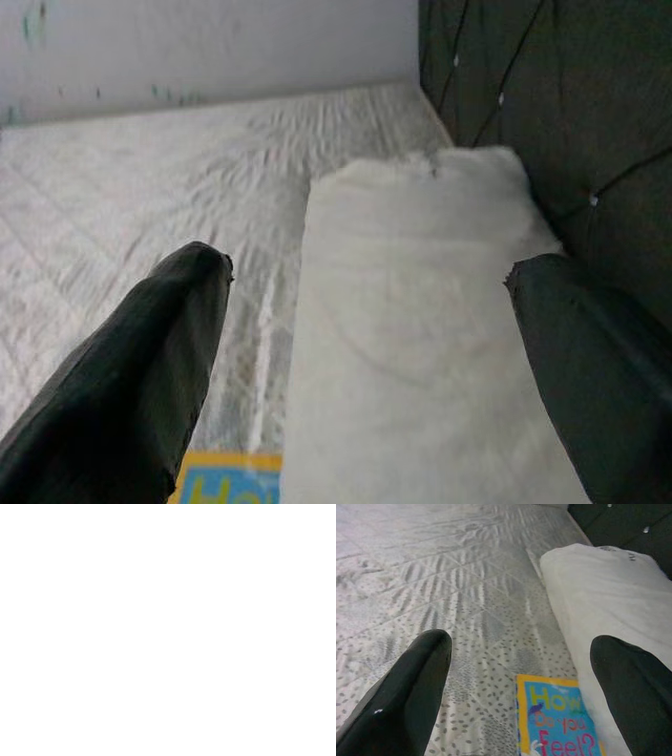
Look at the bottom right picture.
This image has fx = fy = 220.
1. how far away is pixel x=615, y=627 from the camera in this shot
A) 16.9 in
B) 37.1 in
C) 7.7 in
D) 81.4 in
A
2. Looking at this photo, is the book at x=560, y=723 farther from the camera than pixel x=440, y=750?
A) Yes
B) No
A
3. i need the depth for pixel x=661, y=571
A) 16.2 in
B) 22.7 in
B
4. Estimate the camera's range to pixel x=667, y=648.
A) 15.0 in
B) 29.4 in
A
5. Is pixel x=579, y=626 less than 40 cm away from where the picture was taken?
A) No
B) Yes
A
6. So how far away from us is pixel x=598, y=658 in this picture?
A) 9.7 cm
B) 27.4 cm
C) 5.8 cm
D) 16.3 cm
A
